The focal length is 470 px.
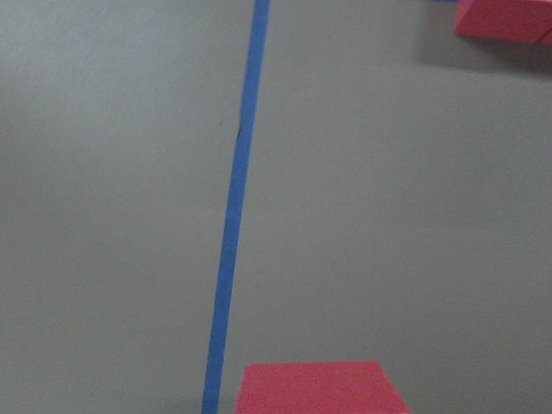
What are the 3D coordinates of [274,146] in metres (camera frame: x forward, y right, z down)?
(0.297, -0.001, -0.038)

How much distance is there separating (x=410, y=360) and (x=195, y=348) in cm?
13.3

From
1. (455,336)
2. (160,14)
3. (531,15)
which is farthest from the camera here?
(160,14)

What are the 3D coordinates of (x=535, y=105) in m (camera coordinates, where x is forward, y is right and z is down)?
(0.285, 0.160, -0.063)

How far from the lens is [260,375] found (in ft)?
0.53

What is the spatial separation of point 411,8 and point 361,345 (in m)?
0.21

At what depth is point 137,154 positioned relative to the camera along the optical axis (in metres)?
0.30

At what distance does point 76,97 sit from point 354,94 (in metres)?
0.18

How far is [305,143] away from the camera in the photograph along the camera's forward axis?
0.970 ft

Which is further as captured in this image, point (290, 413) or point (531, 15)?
point (531, 15)

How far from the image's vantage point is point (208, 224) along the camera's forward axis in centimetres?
29.8

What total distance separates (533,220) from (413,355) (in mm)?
110

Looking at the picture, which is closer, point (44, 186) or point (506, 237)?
point (506, 237)

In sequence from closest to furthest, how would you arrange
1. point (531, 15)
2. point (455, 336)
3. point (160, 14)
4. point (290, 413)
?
1. point (290, 413)
2. point (531, 15)
3. point (455, 336)
4. point (160, 14)

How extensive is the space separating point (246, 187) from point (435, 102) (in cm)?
13.0

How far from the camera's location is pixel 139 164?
30.4cm

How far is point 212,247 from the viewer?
11.68 inches

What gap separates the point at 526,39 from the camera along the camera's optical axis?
283 mm

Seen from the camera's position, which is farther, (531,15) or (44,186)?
(44,186)

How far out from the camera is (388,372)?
28.4 centimetres

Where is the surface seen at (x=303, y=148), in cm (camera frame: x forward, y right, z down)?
(29.6, 1.8, -3.7)

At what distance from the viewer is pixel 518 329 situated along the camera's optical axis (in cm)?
27.9

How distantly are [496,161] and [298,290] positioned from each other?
0.478 feet
